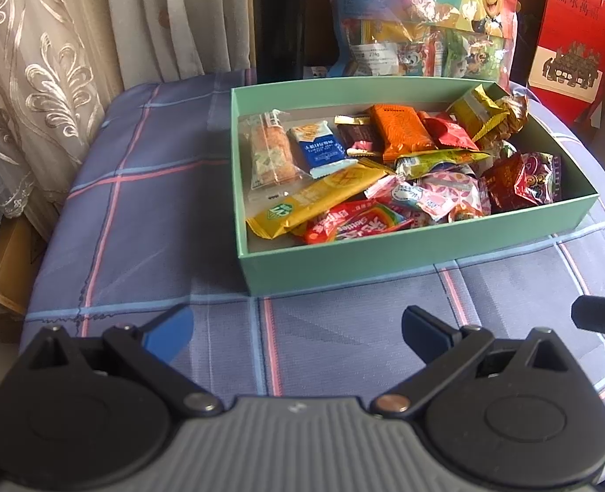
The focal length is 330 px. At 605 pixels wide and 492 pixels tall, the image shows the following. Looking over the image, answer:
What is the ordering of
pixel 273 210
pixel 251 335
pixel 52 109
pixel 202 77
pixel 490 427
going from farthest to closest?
pixel 202 77 > pixel 52 109 > pixel 273 210 > pixel 251 335 > pixel 490 427

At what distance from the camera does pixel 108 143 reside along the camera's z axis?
377 mm

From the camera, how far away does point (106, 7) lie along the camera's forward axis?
342 millimetres

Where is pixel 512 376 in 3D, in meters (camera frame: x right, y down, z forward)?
(0.051, 0.032, 0.063)

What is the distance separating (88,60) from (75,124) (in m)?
0.110

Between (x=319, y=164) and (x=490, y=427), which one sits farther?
(x=319, y=164)

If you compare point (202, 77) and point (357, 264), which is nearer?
point (357, 264)

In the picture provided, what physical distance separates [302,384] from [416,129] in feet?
0.949

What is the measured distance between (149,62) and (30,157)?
0.267 m

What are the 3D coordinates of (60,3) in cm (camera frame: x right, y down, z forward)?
(-35.8, -35.1, 27.6)

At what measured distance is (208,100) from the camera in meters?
0.423

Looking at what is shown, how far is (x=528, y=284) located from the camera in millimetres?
248

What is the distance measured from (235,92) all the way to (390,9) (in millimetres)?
250

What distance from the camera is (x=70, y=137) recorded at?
40.6 cm

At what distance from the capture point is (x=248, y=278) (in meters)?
0.226

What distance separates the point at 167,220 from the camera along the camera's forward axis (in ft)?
0.968

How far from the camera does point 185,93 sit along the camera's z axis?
17.65 inches

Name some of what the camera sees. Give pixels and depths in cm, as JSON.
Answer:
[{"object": "green box", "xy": [380, 253], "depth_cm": 23.1}, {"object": "long yellow bar", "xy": [314, 201], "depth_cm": 27.0}]
